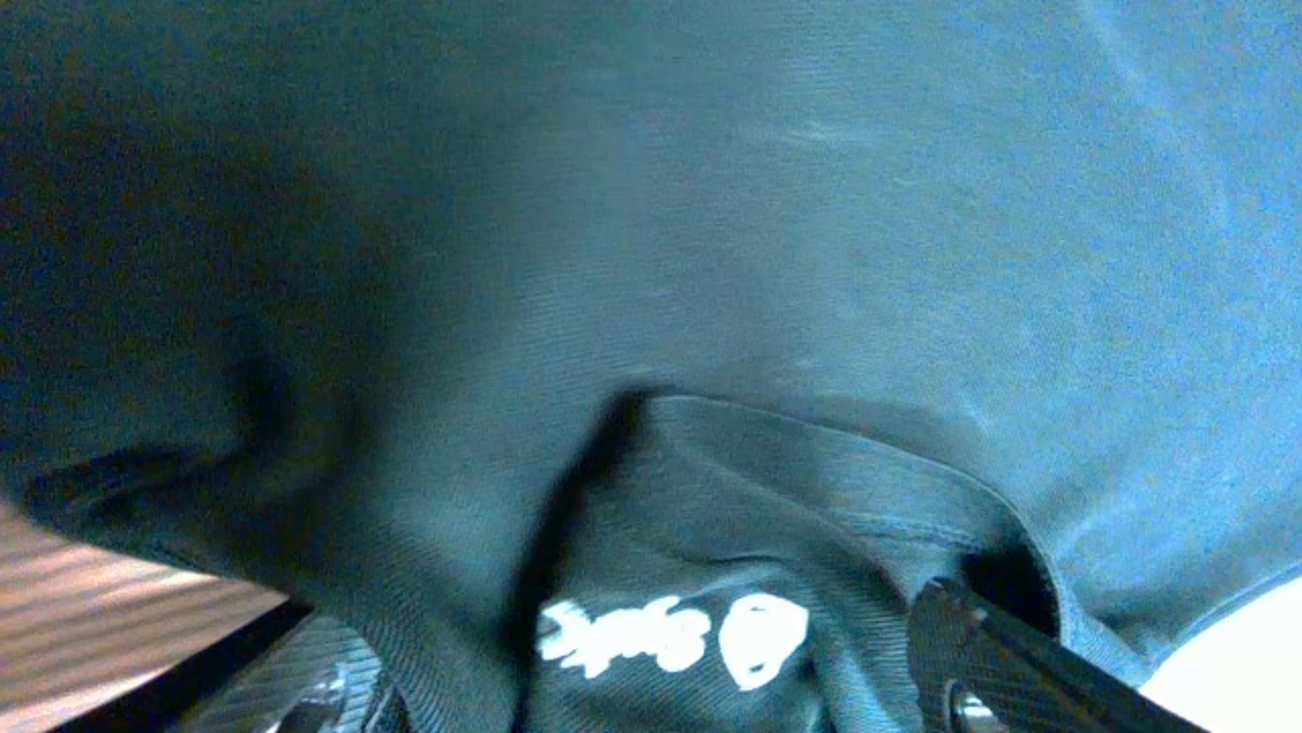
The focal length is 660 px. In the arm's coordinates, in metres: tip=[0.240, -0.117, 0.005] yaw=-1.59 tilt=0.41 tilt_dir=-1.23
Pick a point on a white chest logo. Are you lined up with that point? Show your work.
White chest logo: pixel (765, 624)
Where the gripper would land: (632, 579)
Offset right in the picture ≈ 0.024 m
Offset up in the picture ≈ -0.015 m
Picture right, in the arm's axes = (cos(yaw), sin(yaw)) = (cos(-1.59), sin(-1.59)) = (-0.019, -1.000)
Picture up, in the arm's axes = (-sin(yaw), cos(yaw)) = (1.000, -0.019)
Move = offset right * picture right + offset up * picture up = 0.024 * (-0.019, -1.000) + (-0.015) * (1.000, -0.019) = (-0.015, -0.024) m
Target = tip + move = (0.240, -0.117) + (-0.015, -0.024) = (0.225, -0.141) m
Distance to move = sqrt((-0.015)^2 + (-0.024)^2) = 0.028 m
Lined up (within 0.02 m)? 0.028 >= 0.02, so no
